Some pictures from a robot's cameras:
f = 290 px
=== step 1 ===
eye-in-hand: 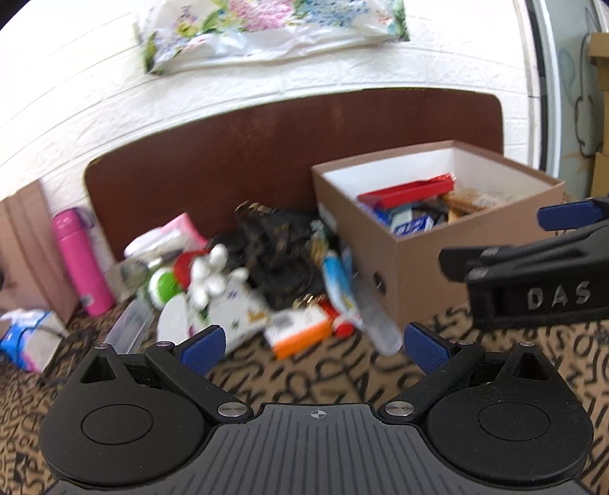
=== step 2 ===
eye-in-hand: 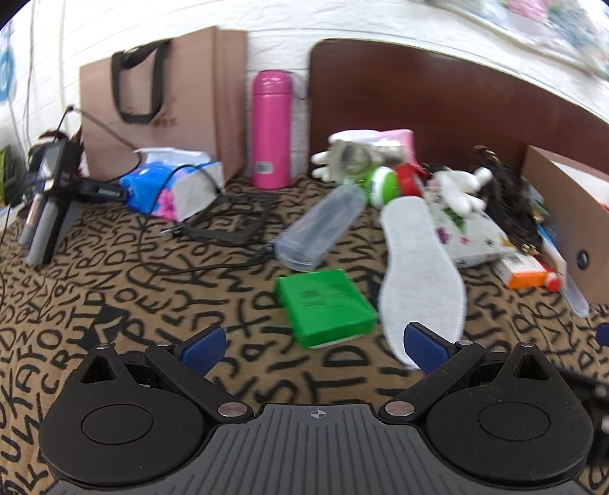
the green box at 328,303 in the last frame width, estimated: 6.3 cm.
